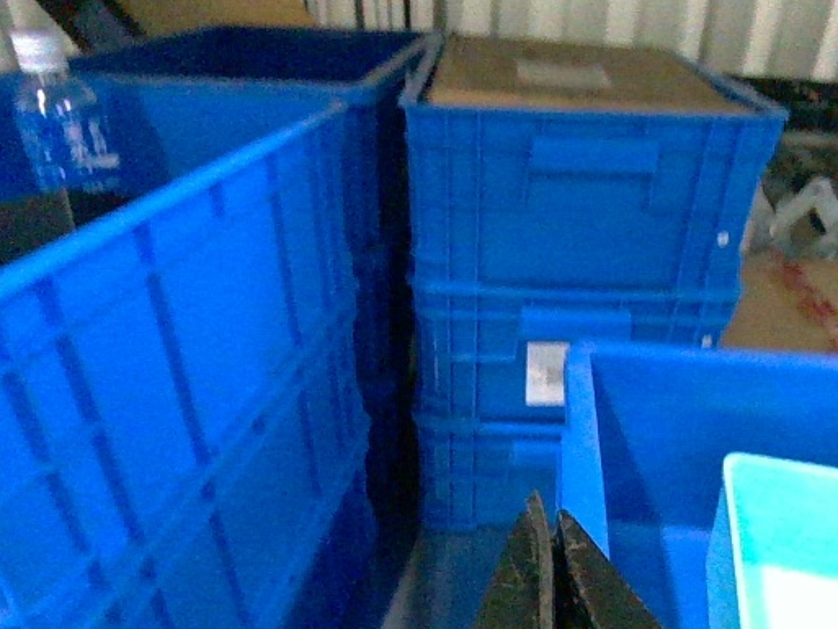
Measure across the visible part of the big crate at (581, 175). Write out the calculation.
True size ≈ 29.1 cm
Endpoints: (410, 171), (758, 180)
Size in the image = √((758 - 410)² + (180 - 171)²) = 348 px
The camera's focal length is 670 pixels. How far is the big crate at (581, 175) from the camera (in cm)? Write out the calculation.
Distance = focal length × true size / size in the image = 670 × 29.1 / 348 = 56.0 cm
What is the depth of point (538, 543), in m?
0.087
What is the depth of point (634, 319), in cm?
61.0
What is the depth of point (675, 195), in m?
0.558
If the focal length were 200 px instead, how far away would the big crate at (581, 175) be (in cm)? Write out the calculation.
Distance = focal length × true size / size in the image = 200 × 29.1 / 348 = 16.7 cm
